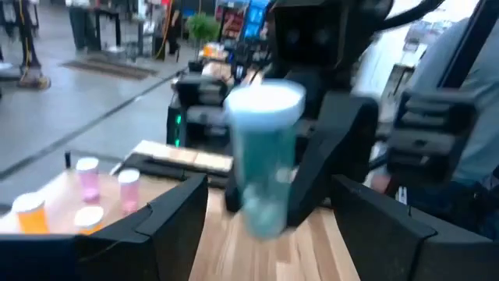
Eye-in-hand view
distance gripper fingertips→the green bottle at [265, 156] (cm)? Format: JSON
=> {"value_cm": 2.0}
